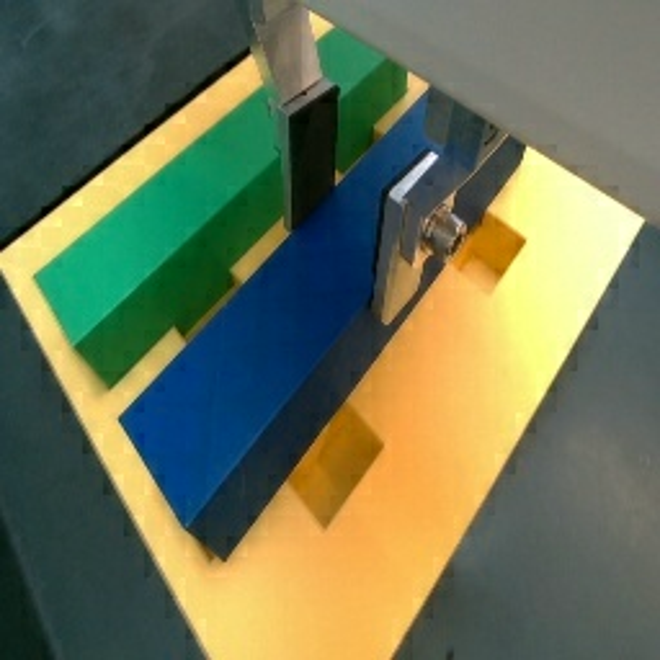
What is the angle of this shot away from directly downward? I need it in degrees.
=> 32
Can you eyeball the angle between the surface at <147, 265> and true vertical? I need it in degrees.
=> 89
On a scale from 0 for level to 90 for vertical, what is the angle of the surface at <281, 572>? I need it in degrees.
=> 1
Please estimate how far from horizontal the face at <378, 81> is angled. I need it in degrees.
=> 86
